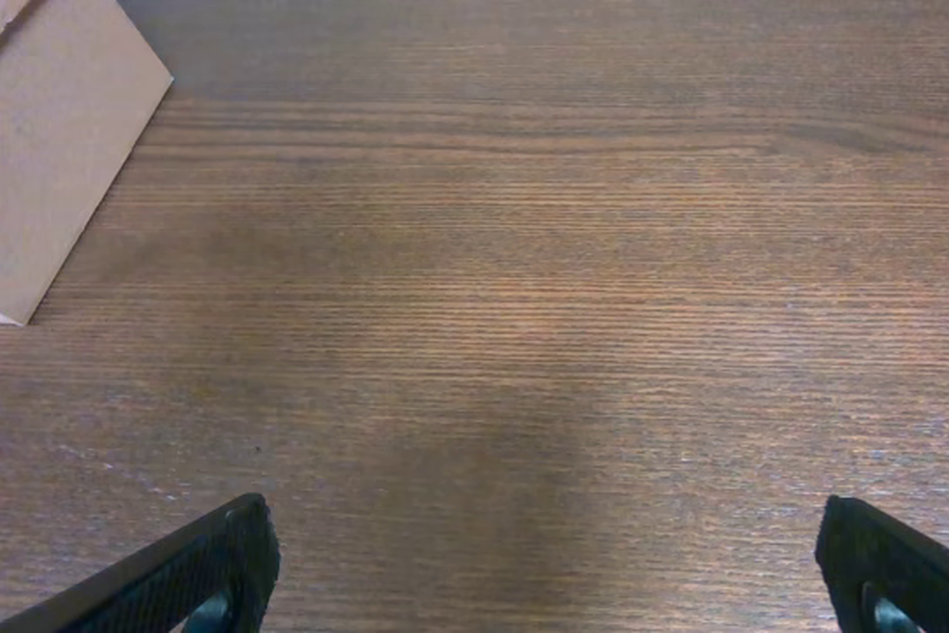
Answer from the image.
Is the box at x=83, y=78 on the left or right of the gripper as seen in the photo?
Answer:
left
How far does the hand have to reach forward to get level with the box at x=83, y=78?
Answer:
0.165 m
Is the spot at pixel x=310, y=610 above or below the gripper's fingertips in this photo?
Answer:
below
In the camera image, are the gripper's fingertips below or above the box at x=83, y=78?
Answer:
below
